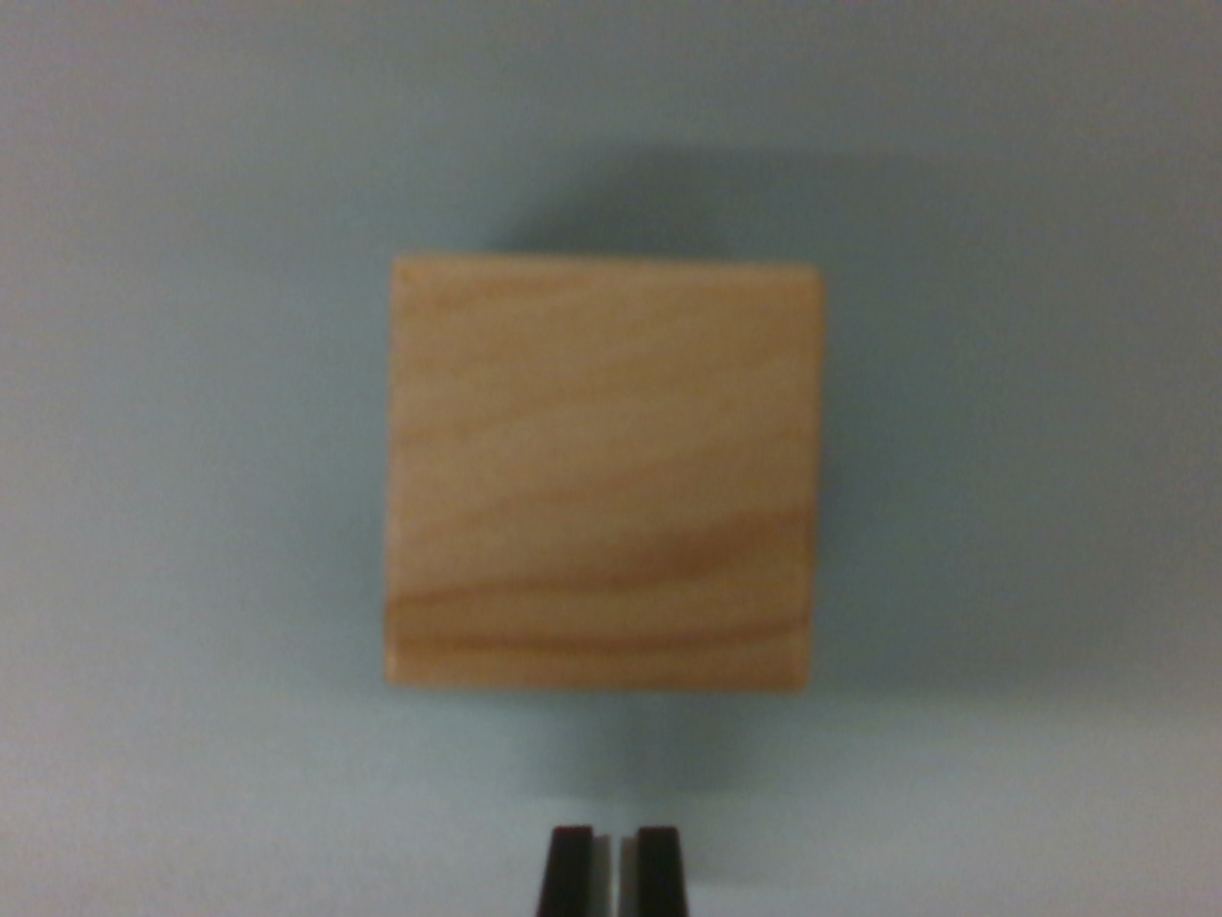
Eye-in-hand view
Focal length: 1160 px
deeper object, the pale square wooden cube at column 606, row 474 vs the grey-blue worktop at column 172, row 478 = grey-blue worktop
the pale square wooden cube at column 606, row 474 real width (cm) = 4.4
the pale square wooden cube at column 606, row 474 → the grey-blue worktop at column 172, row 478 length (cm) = 6.9
